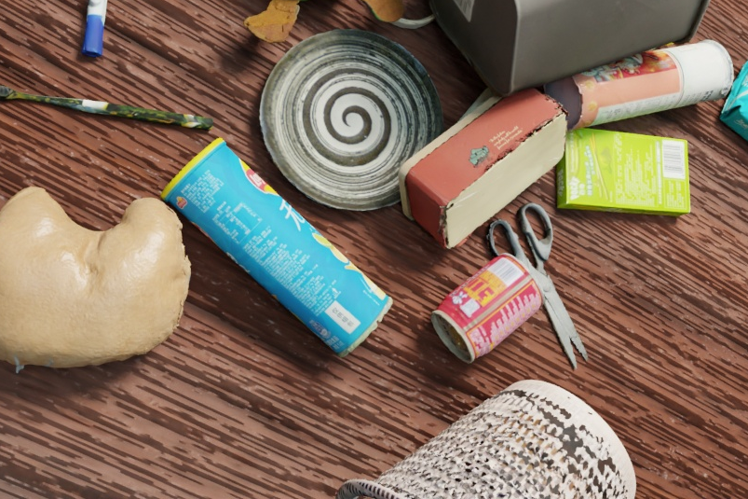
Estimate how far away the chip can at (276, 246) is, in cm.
75.2
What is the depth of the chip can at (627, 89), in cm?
92.5
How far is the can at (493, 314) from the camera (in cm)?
81.9
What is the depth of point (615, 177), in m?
0.919
